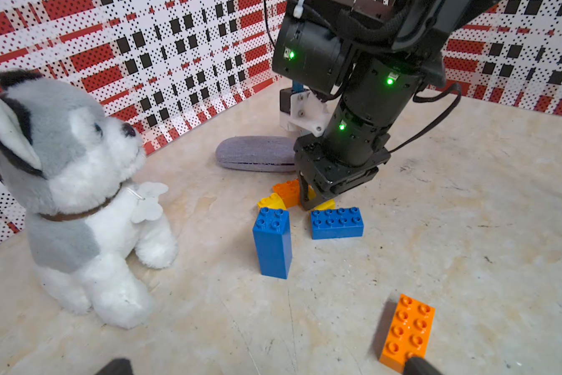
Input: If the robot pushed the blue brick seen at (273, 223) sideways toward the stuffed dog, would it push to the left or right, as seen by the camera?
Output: left
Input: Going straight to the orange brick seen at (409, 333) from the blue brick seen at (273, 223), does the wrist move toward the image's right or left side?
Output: right
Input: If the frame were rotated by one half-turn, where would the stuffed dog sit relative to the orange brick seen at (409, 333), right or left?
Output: right
